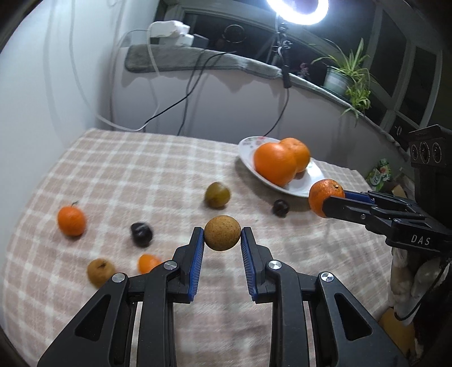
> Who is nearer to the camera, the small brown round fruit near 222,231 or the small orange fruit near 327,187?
The small brown round fruit is nearer.
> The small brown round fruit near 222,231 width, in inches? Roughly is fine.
Best guess: 1 inch.
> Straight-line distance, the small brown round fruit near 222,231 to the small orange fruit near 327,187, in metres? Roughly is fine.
~0.10 metres
